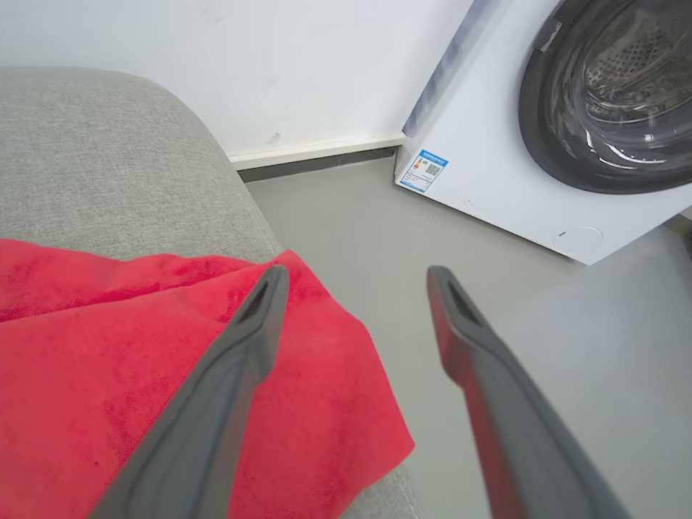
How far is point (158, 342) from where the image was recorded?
149 millimetres

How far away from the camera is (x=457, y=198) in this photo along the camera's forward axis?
0.85 metres

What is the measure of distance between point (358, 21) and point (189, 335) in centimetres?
59.0

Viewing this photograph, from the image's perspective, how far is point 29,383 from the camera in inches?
5.03

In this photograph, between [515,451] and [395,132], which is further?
[395,132]

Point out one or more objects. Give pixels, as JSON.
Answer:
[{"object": "floor", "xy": [577, 347]}, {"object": "washing machine", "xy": [613, 107]}]

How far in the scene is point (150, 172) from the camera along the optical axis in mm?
246

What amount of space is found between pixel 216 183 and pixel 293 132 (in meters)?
0.44

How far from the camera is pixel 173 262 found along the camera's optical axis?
19.4 cm

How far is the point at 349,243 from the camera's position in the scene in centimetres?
72.6

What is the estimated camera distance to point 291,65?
21.86 inches

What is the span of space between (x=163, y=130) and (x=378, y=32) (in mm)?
474

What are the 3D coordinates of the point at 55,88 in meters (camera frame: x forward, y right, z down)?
(0.260, -0.219, -0.129)

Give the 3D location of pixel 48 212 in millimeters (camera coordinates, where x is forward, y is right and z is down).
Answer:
(198, -169, -27)

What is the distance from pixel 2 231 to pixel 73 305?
74 mm

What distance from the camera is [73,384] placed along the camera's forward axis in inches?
5.24

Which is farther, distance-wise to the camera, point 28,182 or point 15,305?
point 28,182

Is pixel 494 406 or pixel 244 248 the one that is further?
pixel 244 248
